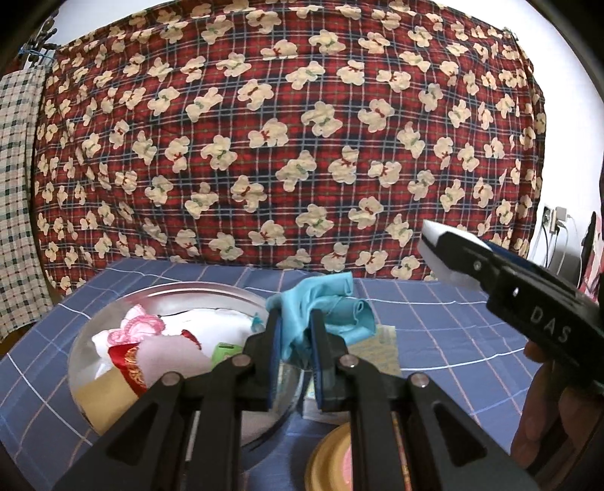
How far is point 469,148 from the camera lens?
40.2cm

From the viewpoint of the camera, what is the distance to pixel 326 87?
1.163ft

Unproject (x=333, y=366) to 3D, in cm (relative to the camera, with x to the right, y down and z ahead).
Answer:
(1.3, 3.7, 7.3)

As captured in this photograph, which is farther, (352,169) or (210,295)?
(352,169)

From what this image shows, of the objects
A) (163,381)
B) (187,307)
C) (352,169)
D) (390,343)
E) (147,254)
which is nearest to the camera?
(163,381)

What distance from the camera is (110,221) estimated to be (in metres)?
0.492

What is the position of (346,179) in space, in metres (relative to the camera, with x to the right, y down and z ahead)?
(0.102, -0.157, 0.434)

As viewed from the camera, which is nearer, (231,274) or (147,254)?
(231,274)

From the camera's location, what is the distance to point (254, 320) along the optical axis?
0.246m

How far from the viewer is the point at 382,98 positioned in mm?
355

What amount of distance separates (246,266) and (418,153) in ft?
1.527

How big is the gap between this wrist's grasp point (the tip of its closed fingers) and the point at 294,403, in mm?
91

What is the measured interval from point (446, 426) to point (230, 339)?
0.962 ft

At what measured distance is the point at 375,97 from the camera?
355 millimetres

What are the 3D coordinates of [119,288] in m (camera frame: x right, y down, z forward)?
(-0.370, 0.064, 0.378)

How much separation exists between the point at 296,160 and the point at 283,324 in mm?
375

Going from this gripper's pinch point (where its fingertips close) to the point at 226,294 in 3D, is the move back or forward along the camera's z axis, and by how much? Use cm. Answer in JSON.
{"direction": "forward", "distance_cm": 19.5}

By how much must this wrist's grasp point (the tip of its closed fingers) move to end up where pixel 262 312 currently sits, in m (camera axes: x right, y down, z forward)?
(-0.044, 0.037, 0.169)

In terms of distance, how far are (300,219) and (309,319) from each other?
0.373m

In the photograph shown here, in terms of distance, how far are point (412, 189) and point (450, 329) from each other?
302mm

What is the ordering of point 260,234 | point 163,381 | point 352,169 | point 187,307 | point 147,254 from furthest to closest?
point 147,254 → point 260,234 → point 352,169 → point 187,307 → point 163,381

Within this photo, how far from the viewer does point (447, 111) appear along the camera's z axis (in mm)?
368

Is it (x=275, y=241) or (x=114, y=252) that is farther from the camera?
(x=114, y=252)

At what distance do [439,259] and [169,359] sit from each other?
23.3 centimetres

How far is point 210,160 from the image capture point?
0.405 metres

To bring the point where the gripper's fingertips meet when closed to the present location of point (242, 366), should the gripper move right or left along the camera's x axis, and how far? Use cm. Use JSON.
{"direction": "left", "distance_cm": 1.8}

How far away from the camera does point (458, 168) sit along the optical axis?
1.395 feet
